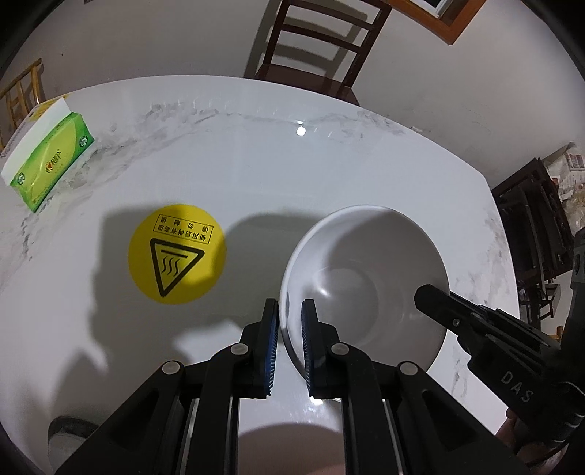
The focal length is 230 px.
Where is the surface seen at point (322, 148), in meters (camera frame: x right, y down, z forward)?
(0.042, -0.135, 0.282)

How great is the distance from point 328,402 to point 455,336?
0.206 meters

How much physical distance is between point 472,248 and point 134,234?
49.9 cm

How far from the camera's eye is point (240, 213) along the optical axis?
218 millimetres

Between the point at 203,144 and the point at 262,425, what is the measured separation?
30.4 centimetres

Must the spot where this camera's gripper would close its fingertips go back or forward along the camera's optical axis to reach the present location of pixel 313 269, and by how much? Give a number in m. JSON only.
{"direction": "forward", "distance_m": 0.032}

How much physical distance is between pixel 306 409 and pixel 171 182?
26.3cm

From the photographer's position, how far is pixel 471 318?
0.294 ft

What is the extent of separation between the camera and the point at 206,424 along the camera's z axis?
1.64 inches

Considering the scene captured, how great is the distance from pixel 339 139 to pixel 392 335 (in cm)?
27.3

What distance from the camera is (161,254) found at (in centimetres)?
18.3

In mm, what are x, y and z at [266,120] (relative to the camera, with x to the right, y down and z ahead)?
(-35, -180, 277)

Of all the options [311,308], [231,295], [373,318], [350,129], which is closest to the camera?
[311,308]

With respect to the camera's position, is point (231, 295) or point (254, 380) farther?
point (231, 295)

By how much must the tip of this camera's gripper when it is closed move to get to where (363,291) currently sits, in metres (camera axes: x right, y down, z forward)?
(0.057, -0.001, 0.038)

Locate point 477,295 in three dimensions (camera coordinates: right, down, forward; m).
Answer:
(0.313, 0.079, 0.278)

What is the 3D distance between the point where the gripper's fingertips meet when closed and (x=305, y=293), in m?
0.033

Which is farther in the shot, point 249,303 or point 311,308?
point 249,303

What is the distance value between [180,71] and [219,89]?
2.316 ft

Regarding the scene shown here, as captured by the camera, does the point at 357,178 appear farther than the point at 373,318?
Yes

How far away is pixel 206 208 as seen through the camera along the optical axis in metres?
0.210

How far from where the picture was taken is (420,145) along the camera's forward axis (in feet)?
1.222

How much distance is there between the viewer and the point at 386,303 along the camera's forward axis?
16.4cm

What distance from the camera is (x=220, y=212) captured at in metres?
0.212

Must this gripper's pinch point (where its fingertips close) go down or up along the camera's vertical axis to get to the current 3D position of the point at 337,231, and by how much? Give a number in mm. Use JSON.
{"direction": "up", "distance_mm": 46}

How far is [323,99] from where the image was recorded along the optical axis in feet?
1.099

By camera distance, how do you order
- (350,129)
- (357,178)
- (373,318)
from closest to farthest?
(373,318), (357,178), (350,129)
